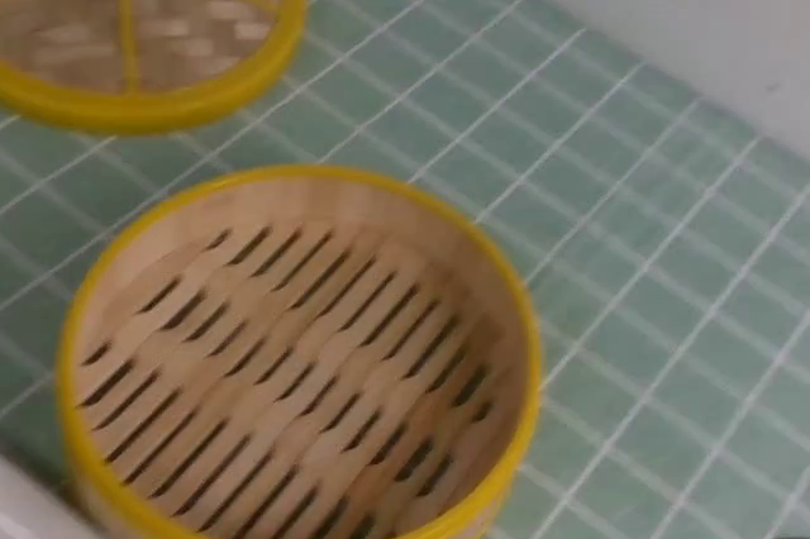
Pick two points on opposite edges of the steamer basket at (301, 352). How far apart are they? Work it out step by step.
Actual span ~ 21.7 cm
Opposite edges: (73, 303), (514, 469)
Apparent span = sqrt((514 - 73)**2 + (469 - 303)**2) = 471 px
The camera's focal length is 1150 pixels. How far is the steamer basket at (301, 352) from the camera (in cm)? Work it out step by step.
Distance from the camera = focal length * actual span / apparent span = 1150 * 21.7 / 471 = 53.0 cm
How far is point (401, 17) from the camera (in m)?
0.80
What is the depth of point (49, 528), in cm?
51.9
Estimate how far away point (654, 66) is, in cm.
81.6
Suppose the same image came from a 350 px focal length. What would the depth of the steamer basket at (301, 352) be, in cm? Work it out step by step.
Distance from the camera = focal length * actual span / apparent span = 350 * 21.7 / 471 = 16.1 cm
